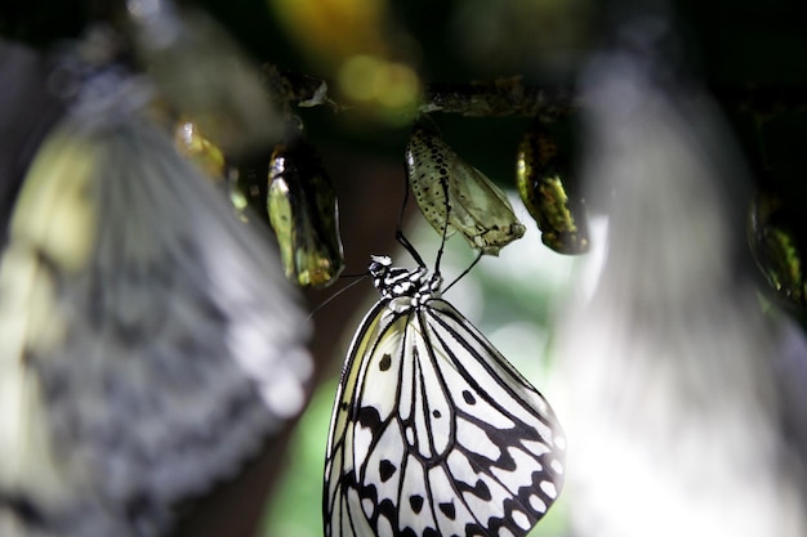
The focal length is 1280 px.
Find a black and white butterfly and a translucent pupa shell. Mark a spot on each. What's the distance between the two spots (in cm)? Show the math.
Black and white butterfly: at (433, 424), depth ≈ 25.2 cm
Translucent pupa shell: at (304, 215), depth ≈ 24.3 cm
Offset across the image ≈ 4.8 cm
Depth offset = 25.2 − 24.3 = 0.9 cm
Total distance = √(offset across the image² + depth offset²) = √(4.8² + 0.9²) = 4.9 cm
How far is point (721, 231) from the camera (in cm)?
26.8
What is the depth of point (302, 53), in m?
0.272
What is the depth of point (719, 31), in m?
0.279
